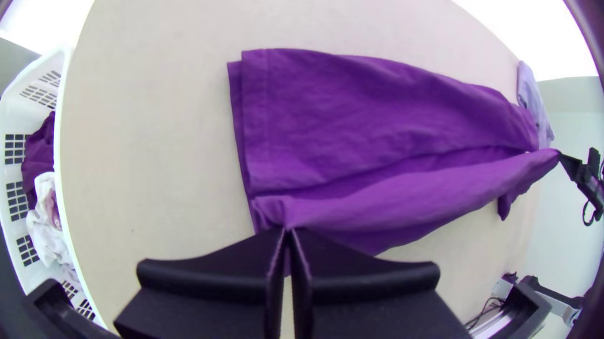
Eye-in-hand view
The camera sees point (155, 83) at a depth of 0.182 m.
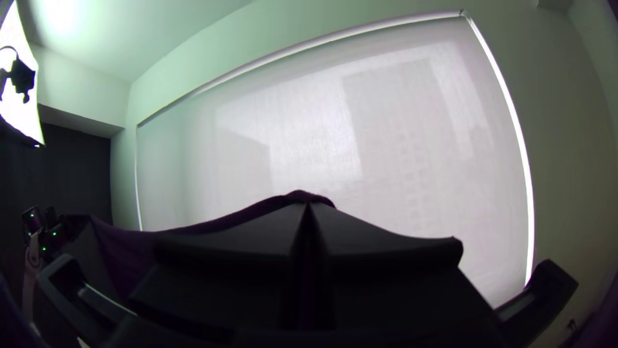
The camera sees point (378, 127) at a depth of 0.670 m.
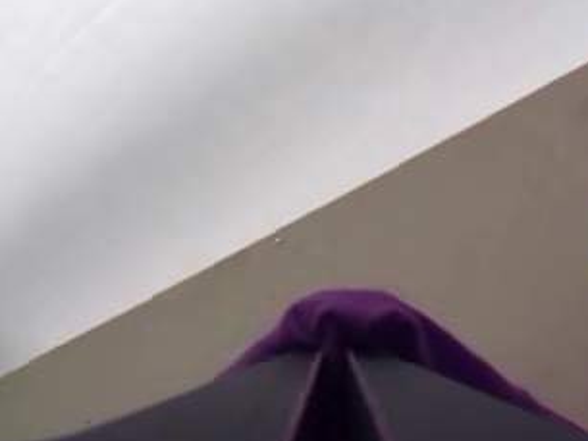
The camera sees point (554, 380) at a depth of 0.300 m.
